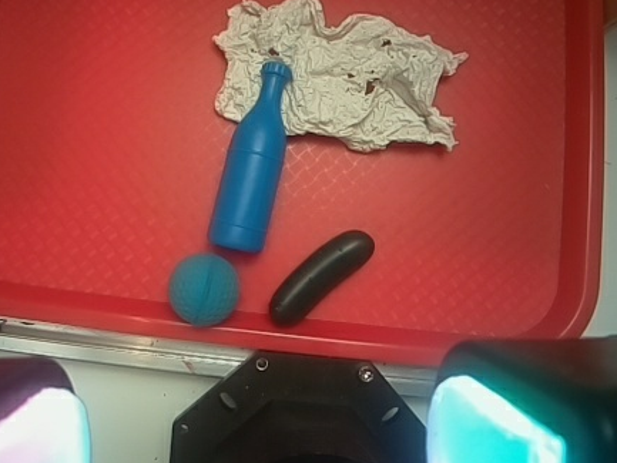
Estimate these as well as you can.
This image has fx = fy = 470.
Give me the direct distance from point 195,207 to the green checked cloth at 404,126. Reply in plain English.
The camera can't see the green checked cloth from here.
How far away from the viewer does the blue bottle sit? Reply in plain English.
The camera depth at the blue bottle is 26.1 cm.
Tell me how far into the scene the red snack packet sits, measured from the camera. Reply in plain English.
This image doesn't seem to have a red snack packet in it.
